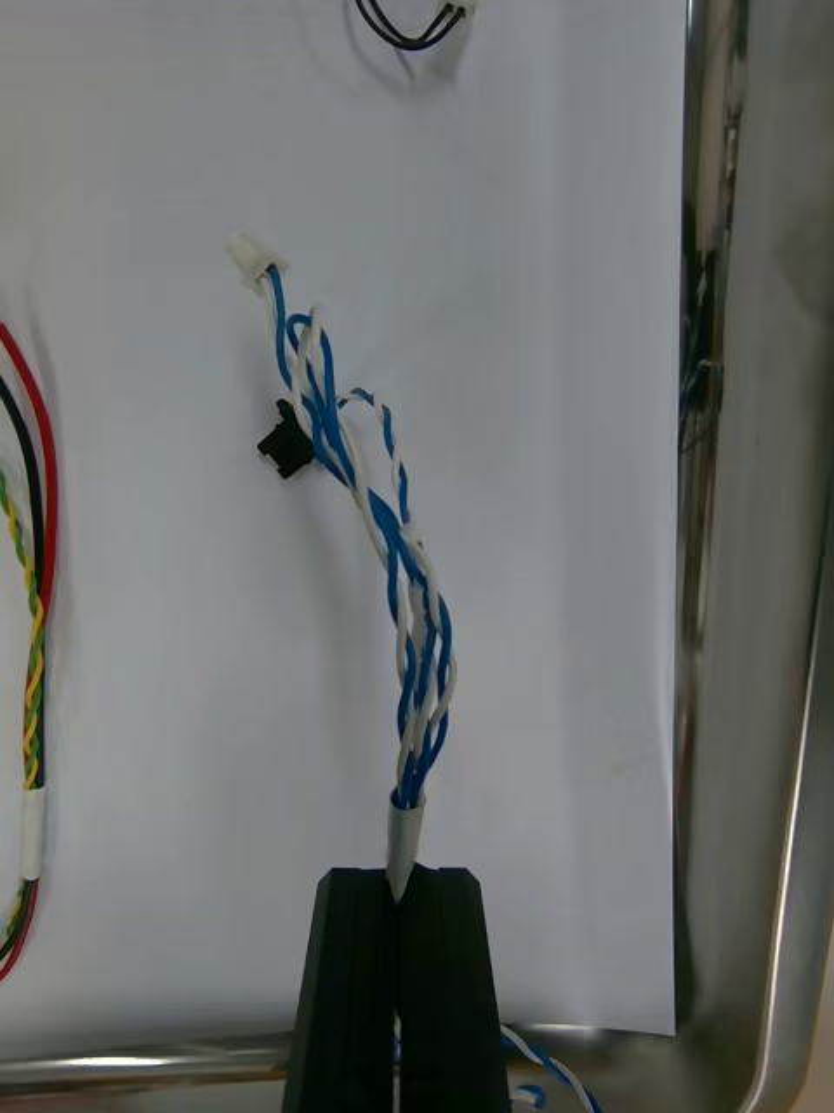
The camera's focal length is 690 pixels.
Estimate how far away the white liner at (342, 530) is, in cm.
13.9
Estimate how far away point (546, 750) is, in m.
0.153
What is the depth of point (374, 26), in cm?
11.3
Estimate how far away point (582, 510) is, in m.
0.138
